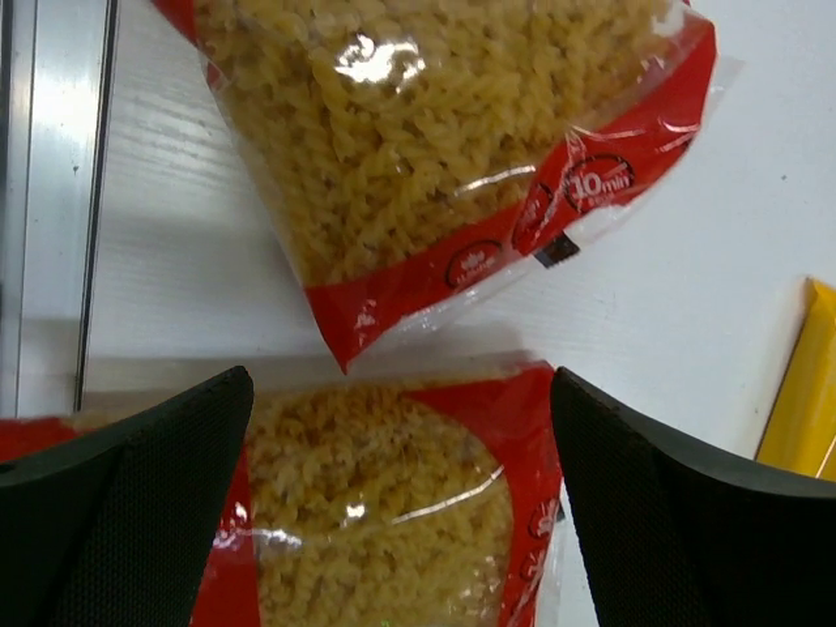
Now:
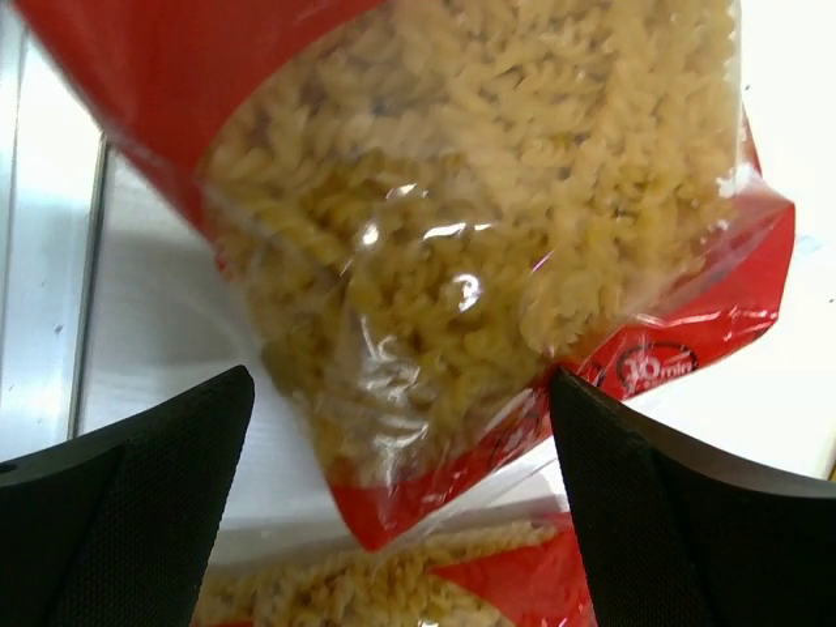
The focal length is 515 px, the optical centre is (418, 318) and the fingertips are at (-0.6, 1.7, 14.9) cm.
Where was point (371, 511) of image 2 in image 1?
[344, 315]
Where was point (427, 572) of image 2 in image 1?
[402, 396]
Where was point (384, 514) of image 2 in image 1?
[357, 313]
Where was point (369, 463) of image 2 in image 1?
[338, 262]
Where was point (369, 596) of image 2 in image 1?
[348, 412]
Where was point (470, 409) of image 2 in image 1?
[426, 205]
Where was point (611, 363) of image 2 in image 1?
[559, 189]
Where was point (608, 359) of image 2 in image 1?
[555, 185]
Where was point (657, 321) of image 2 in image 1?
[594, 134]
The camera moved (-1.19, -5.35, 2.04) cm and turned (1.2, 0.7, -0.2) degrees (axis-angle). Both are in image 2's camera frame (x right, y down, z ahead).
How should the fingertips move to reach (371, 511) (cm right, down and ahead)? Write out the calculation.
Match in image 1: (344, 315)
Lens distortion: small
Without the rotation = (344, 315) rotated by (-1.2, -0.7, 0.2) degrees = (338, 326)
Parallax in y = 326 - 511 = -185 px
Pixels from centre = 326 - 318 = 8 px
Depth = (focal length · move down - pixels from centre · move ahead) / parallax = (515 · (-5.35) - 8 · 2.04) / (-185) = (-2755.25 - 16.32) / (-185) = -2771.57 / (-185) = 15.0 cm
Right of the camera = (x - centre x) · depth / focal length = (371 - 418) · 15.0 / 515 = -1.4 cm
Down from the camera = (y - centre y) · depth / focal length = (511 - 318) · 15.0 / 515 = 5.6 cm
Offset = (right, down, depth) - fingertips = (-1.4, 5.6, 15.0) - (-0.6, 1.7, 14.9) = (-0.8, 3.9, 0.1) cm
Is that point where the fingertips would close? no
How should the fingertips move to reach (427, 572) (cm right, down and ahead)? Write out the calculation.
Match in image 1: (402, 396)
Lens distortion: small
Without the rotation = (402, 396) rotated by (-1.2, -0.7, 0.2) degrees = (395, 407)
Parallax in y = 407 - 572 = -165 px
Pixels from centre = 407 - 318 = 89 px
Depth = (focal length · move down - pixels from centre · move ahead) / parallax = (515 · (-5.35) - 89 · 2.04) / (-165) = (-2755.25 - 181.56) / (-165) = -2936.81 / (-165) = 17.8 cm
Right of the camera = (x - centre x) · depth / focal length = (427 - 418) · 17.8 / 515 = 0.3 cm
Down from the camera = (y - centre y) · depth / focal length = (572 - 318) · 17.8 / 515 = 8.8 cm
Offset = (right, down, depth) - fingertips = (0.3, 8.8, 17.8) - (-0.6, 1.7, 14.9) = (0.9, 7.1, 2.9) cm
Is that point where the fingertips would close? no
